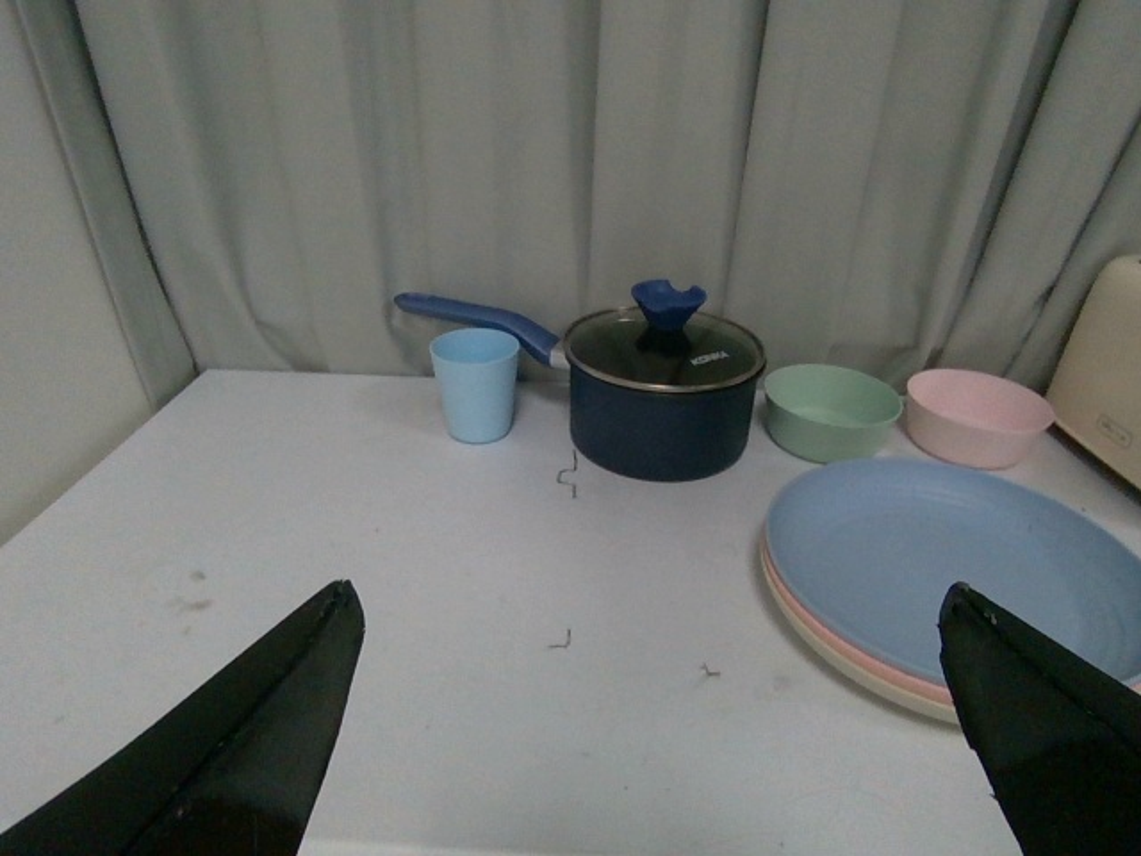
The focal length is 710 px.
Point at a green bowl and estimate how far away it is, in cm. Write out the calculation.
Pixel: (842, 428)
Edge pixels: (765, 412), (901, 412)
Size in pixels = 901 - 765 = 136 px
Physical size ≈ 11.5 cm
Depth = focal length * physical size / size in pixels = 710 * 11.5 / 136 = 60.0 cm
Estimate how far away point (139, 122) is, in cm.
58.4
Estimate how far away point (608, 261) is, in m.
0.64
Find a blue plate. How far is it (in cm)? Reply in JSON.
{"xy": [874, 535], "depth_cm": 51.4}
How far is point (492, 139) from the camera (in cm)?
58.2
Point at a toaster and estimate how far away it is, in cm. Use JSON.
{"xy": [1095, 387], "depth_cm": 61.5}
